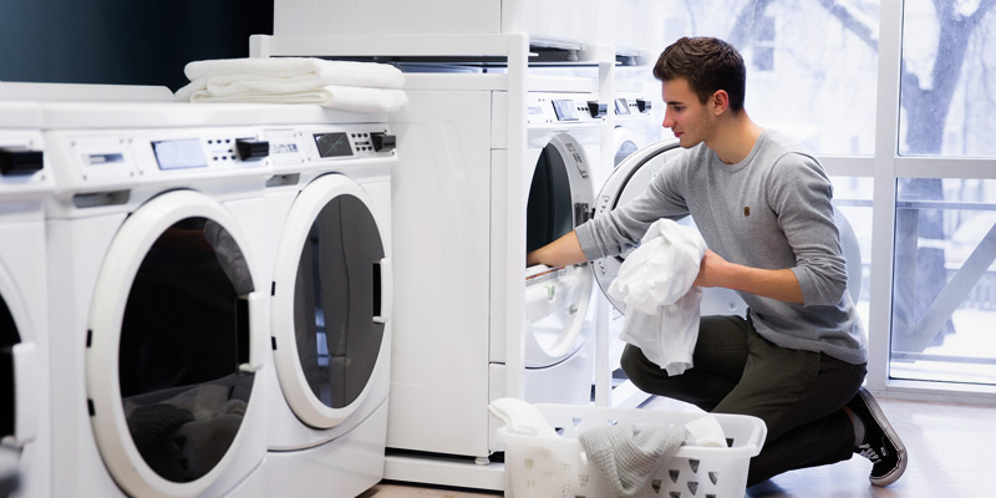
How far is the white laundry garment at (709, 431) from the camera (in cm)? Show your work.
Opposite edges: (686, 435), (725, 435)
Actual span ~ 8.5 cm
Span in pixels = 725 - 686 = 39 px
Focal length ~ 1080 px
Depth = focal length * actual span / span in pixels = 1080 * 8.5 / 39 = 235.4 cm
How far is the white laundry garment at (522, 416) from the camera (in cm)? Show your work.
Opposite edges: (490, 413), (553, 426)
Actual span ~ 14.5 cm
Span in pixels = sqrt((553 - 490)**2 + (426 - 413)**2) = 64 px
Depth = focal length * actual span / span in pixels = 1080 * 14.5 / 64 = 244.7 cm
